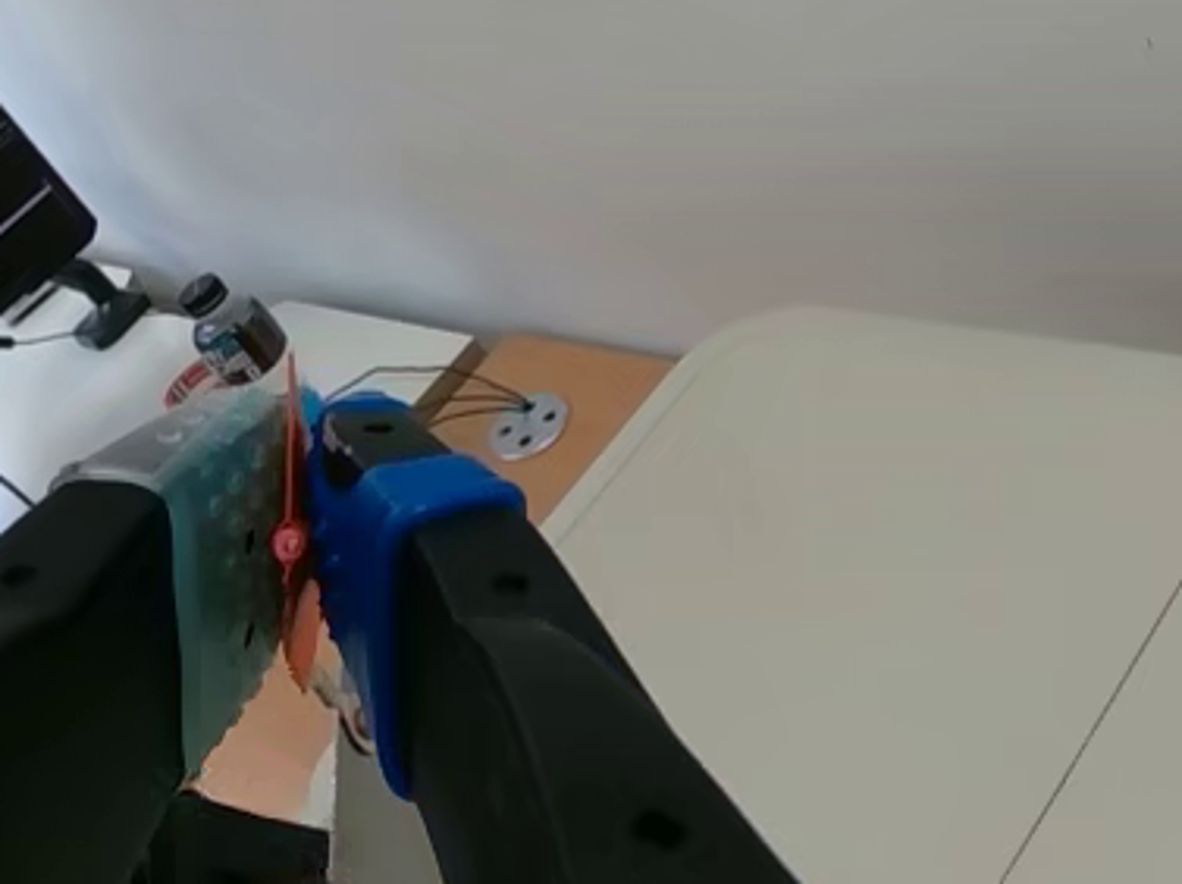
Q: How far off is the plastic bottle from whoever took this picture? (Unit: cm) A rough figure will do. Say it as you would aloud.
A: One hundred four centimetres.
